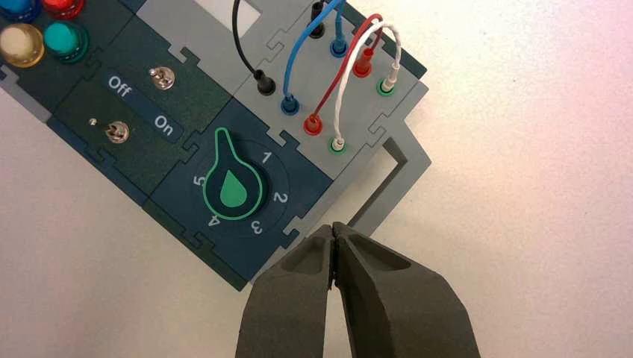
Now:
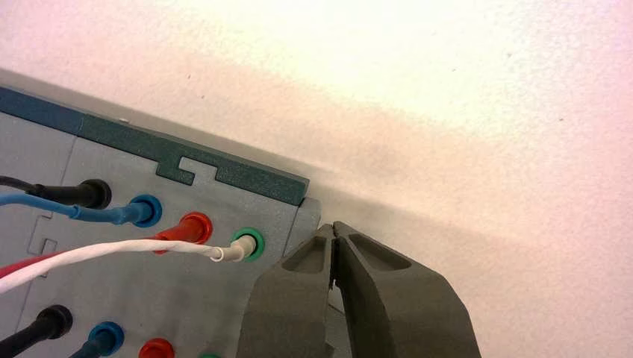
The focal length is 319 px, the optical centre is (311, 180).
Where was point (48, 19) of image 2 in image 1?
out of view
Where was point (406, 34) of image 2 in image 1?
[407, 17]
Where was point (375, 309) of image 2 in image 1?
on the gripper
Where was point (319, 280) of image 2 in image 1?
on the gripper
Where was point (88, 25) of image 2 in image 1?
out of view
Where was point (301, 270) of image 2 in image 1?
on the gripper
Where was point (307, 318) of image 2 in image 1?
on the gripper
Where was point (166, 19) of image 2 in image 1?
out of view
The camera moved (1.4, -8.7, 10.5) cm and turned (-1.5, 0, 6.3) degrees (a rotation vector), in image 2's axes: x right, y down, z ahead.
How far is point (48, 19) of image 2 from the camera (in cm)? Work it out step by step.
In image 1: out of view, so can't triangulate
Depth ≈ 22.3 cm
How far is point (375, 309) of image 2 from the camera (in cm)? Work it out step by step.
In image 1: it moves with the camera, so can't triangulate
Depth ≈ 7.8 cm
